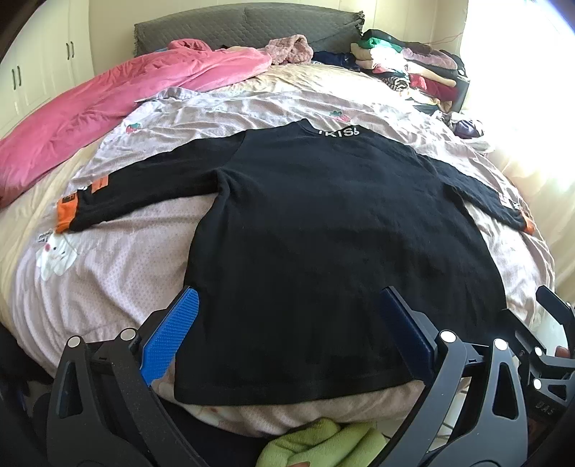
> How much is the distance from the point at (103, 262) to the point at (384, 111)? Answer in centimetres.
81.9cm
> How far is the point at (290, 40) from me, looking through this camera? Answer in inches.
49.7in
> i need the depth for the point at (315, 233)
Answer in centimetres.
24.6cm
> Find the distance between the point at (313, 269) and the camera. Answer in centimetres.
21.9cm
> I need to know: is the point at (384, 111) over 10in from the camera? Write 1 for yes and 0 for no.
1
